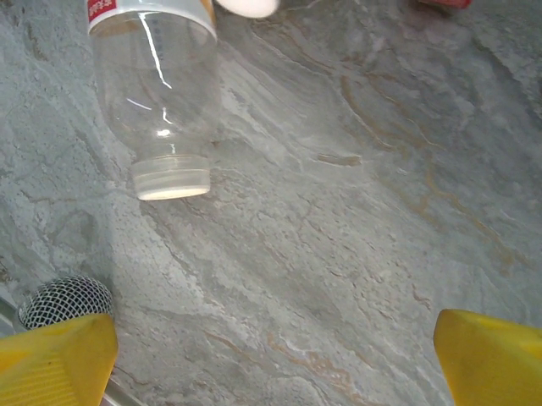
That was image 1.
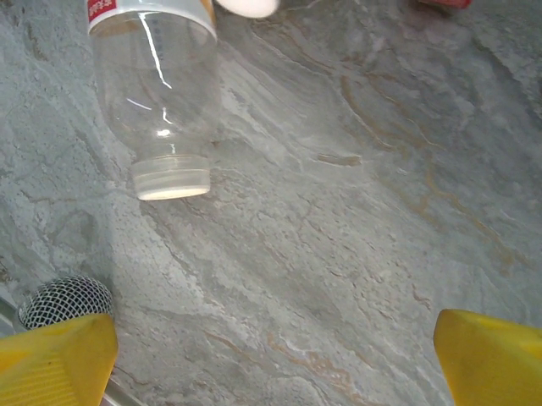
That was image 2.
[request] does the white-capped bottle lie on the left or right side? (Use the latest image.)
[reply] Left.
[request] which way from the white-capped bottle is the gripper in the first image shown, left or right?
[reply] Right.
